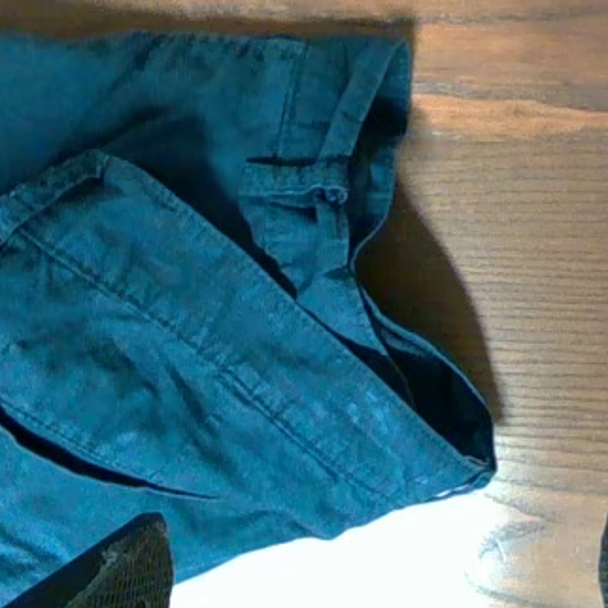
**Question:** The navy garment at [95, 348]: left or right of the hand?
**Answer:** Left

**Question:** how far forward must the claw go to be level with the navy garment
Roughly is fine.
**Answer:** 0.15 meters

